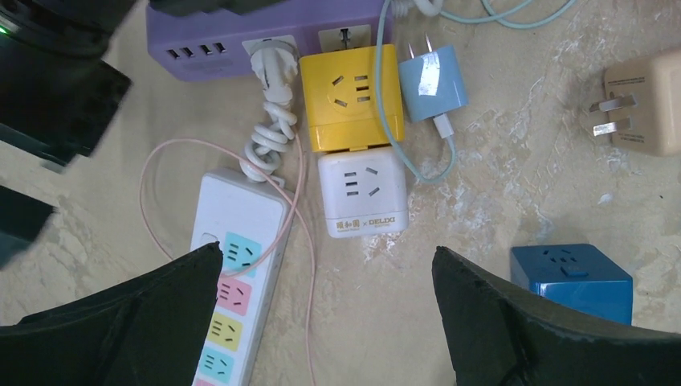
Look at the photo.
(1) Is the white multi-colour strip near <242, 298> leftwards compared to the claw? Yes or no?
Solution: Yes
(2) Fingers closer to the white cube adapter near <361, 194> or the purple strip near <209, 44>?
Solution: Should be the white cube adapter.
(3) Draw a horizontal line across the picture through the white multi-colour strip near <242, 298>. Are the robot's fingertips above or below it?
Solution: The robot's fingertips appear above the white multi-colour strip near <242, 298> in the picture.
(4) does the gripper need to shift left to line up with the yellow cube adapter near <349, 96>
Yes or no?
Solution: No
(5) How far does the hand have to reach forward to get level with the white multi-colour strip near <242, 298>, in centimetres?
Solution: Approx. 5.7 centimetres.
